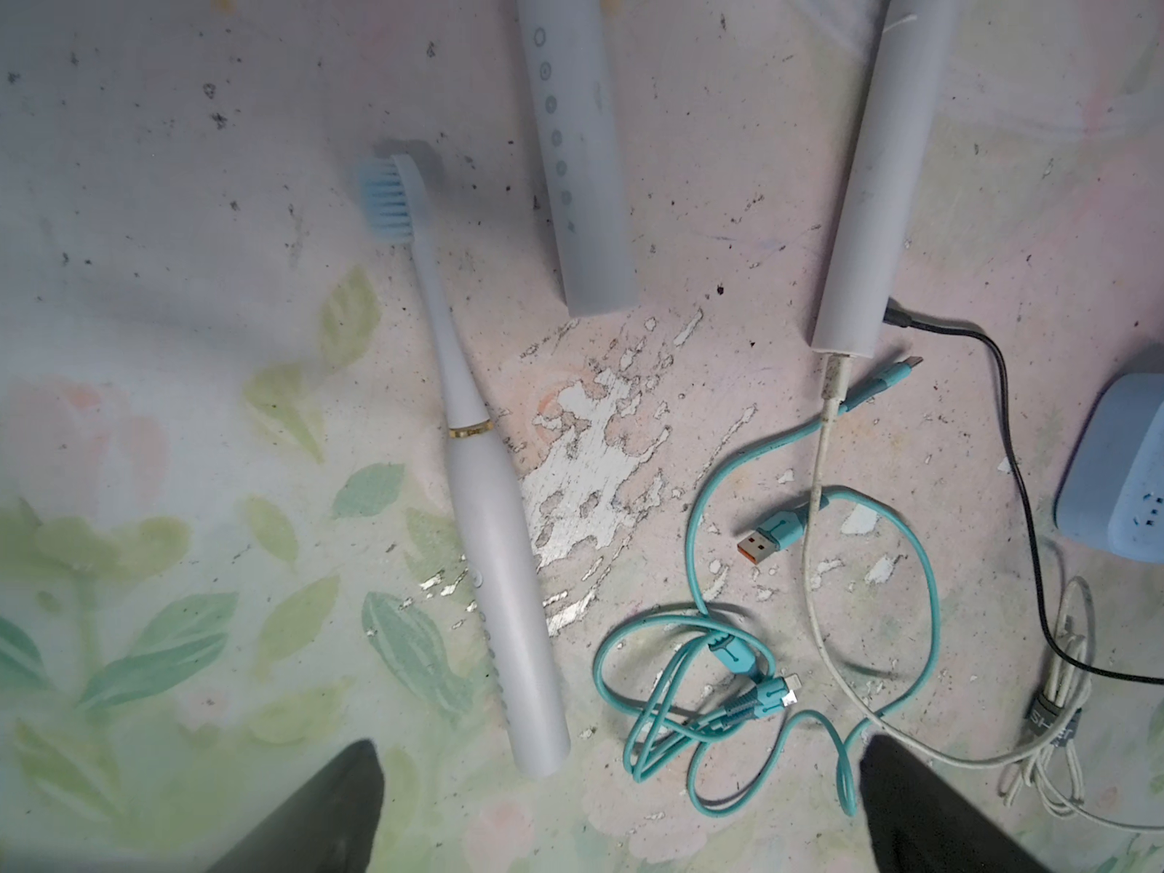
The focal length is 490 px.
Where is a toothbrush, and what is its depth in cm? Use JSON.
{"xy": [487, 504], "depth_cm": 16.4}
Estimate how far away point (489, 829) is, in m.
0.226
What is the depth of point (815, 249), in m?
0.200
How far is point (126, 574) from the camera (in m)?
0.155
